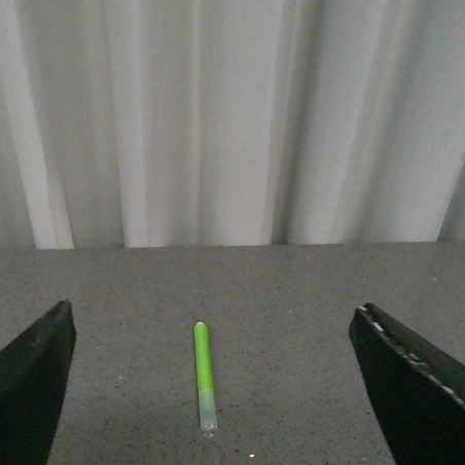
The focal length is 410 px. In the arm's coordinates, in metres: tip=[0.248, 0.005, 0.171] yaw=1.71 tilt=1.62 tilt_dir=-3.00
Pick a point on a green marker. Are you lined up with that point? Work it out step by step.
Green marker: at (204, 364)
Where the gripper would land, going straight down: below the image
Gap right in the image ~ 0.016 m
Gap up in the image ~ 0.238 m
Image right, in the arm's axes = (cos(yaw), sin(yaw)) = (cos(1.71), sin(1.71)) = (-0.139, 0.990)
Image up, in the arm's axes = (-sin(yaw), cos(yaw)) = (-0.990, -0.139)
Move = gap right * image right + gap up * image up = 0.016 * (-0.139, 0.990) + 0.238 * (-0.990, -0.139) = (-0.238, -0.017) m
Target = tip + move = (0.248, 0.005) + (-0.238, -0.017) = (0.010, -0.012) m
Distance to move = sqrt((-0.238)**2 + (-0.017)**2) = 0.239 m
Lined up (within 0.02 m)? 0.239 >= 0.02, so no
